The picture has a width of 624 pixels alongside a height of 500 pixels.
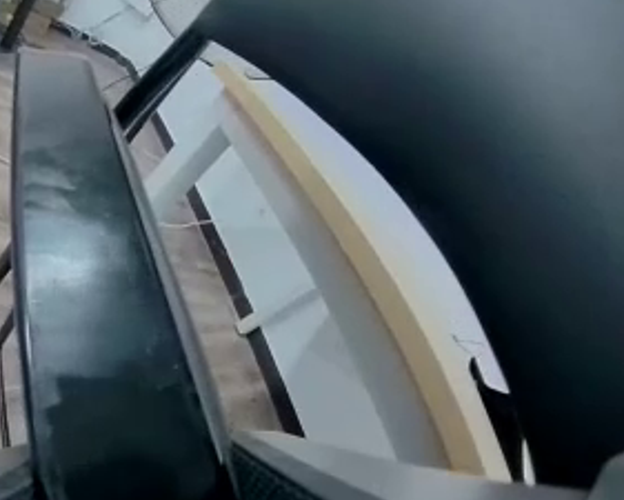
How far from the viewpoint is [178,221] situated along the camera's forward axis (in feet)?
5.350

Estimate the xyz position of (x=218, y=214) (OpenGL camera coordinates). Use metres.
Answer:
(-0.474, 0.194, -1.739)

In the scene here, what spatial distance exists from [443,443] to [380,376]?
0.081 meters

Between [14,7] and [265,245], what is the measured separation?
2323mm

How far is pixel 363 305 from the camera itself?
341 mm

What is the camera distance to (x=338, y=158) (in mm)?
1583

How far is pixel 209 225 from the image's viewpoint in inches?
68.64

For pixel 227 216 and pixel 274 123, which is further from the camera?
pixel 227 216

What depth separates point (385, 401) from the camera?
0.325m

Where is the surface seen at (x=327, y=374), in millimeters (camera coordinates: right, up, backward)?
(81, -487, -1349)

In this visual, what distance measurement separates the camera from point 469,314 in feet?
4.178

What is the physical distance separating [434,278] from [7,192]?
1.540 meters

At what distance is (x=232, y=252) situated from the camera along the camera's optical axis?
1654 millimetres

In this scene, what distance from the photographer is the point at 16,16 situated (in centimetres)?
114.9

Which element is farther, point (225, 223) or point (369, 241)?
point (225, 223)

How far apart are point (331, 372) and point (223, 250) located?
2.590ft
